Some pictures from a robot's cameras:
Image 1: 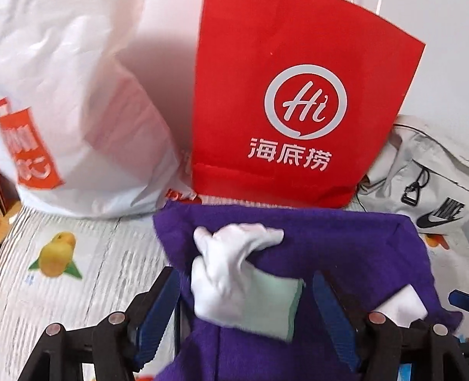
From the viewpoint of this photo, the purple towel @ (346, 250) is 11.2 inches away.
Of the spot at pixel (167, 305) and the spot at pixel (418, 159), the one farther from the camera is the spot at pixel (418, 159).
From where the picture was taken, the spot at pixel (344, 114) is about 8.7 inches away.
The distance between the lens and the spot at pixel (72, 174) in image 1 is 7.1 inches.
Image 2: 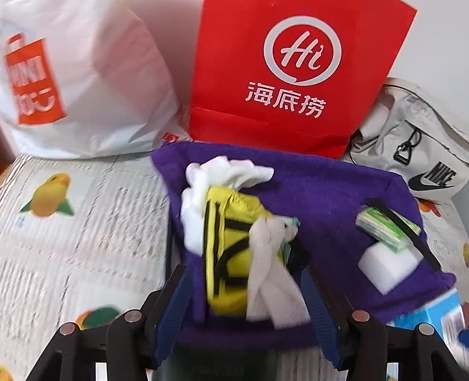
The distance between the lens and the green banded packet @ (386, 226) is 9.2 inches.
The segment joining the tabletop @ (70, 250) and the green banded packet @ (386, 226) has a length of 13.6 inches.
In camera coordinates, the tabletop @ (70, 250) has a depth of 7.4 inches.
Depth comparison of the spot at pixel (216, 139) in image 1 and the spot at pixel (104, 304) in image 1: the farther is the spot at pixel (216, 139) in image 1.
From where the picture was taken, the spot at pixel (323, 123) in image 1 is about 9.1 inches away.
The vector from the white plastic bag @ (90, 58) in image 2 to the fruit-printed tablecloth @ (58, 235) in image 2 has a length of 6.8 inches.
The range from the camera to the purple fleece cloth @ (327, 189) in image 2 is 12.0 inches.
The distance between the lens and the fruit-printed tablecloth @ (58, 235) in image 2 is 7.7 inches.
